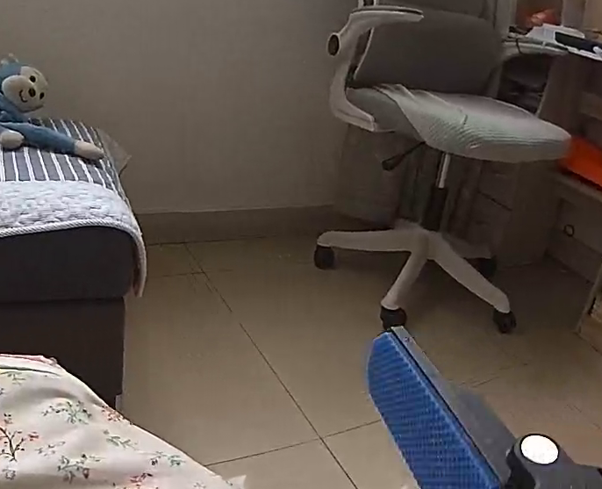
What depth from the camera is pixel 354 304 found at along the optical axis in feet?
4.295

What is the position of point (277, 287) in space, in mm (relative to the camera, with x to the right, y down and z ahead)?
(-55, 104, 1315)

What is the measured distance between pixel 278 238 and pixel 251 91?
0.429 meters

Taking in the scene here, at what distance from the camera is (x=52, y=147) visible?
792mm

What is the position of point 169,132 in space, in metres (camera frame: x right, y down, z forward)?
(-0.322, -0.279, 1.294)

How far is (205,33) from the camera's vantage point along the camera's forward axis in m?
1.231

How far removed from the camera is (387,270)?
1.494m

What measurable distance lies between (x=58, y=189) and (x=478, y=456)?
2.250 ft

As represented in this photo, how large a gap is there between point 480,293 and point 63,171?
1.015 meters

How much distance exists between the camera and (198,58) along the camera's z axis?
4.093 ft

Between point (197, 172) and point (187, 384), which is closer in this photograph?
point (187, 384)

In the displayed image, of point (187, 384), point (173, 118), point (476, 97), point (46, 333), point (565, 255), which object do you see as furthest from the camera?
point (565, 255)

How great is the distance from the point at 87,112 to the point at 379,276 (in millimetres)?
857

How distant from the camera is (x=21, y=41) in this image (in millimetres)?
1015

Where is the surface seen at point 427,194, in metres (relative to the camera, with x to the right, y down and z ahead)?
(0.364, -0.133, 1.510)

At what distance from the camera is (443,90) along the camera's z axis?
1375mm

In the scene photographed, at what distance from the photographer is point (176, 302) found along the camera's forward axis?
117.5 cm

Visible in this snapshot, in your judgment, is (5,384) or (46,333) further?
(46,333)

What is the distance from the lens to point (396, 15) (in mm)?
1011

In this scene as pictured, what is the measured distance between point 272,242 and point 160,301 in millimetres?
447

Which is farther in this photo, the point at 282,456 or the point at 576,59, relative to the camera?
the point at 576,59

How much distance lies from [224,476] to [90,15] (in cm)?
98.9

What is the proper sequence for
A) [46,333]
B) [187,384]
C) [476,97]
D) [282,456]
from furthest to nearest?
[476,97] → [187,384] → [282,456] → [46,333]
